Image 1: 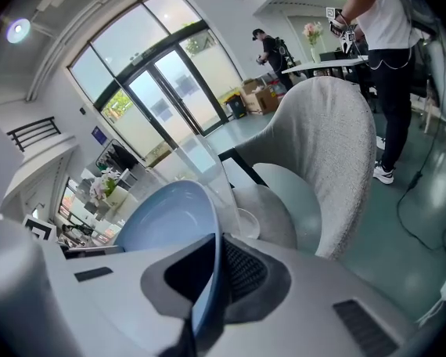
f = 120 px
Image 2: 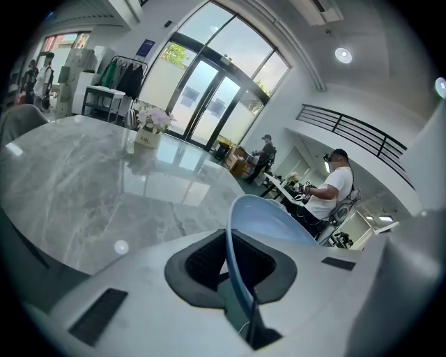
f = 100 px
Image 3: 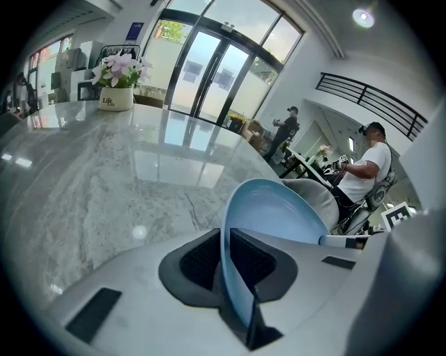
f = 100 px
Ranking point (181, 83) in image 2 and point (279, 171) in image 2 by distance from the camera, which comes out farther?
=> point (279, 171) in image 2
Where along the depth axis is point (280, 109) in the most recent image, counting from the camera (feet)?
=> approximately 8.9 feet
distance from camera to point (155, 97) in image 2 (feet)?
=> approximately 6.8 feet
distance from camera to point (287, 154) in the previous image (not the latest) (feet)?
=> approximately 14.7 feet
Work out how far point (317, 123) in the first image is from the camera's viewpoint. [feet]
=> approximately 0.6 feet
